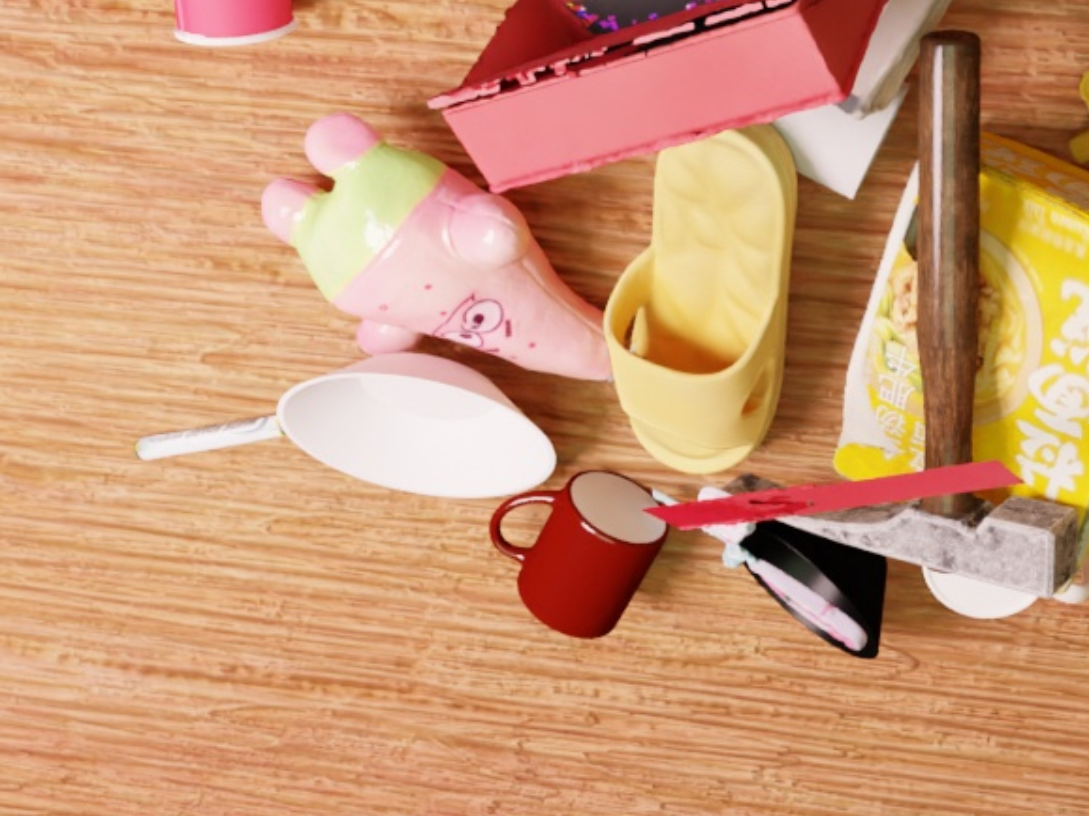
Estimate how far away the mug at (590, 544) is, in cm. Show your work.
Endpoints: (489, 532), (669, 532)
Real span ≈ 11.7 cm
Span in pixels = 669 - 489 = 180 px
Focal length ≈ 1730 px
Distance = focal length · real span / span in pixels = 1730 · 11.7 / 180 = 112.5 cm
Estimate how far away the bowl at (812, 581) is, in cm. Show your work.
Endpoints: (743, 562), (883, 611)
Real span ≈ 9.4 cm
Span in pixels = √((883 - 743)² + (611 - 562)²) = 148 px
Distance = focal length · real span / span in pixels = 1730 · 9.4 / 148 = 109.9 cm
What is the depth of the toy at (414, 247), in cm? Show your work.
Endpoints: (268, 183), (610, 377)
Real span ≈ 23.6 cm
Span in pixels = √((610 - 268)² + (377 - 183)²) = 393 px
Distance = focal length · real span / span in pixels = 1730 · 23.6 / 393 = 103.9 cm
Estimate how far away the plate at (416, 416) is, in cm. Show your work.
Endpoints: (279, 400), (556, 461)
Real span ≈ 17.8 cm
Span in pixels = √((556 - 279)² + (461 - 400)²) = 284 px
Distance = focal length · real span / span in pixels = 1730 · 17.8 / 284 = 108.4 cm
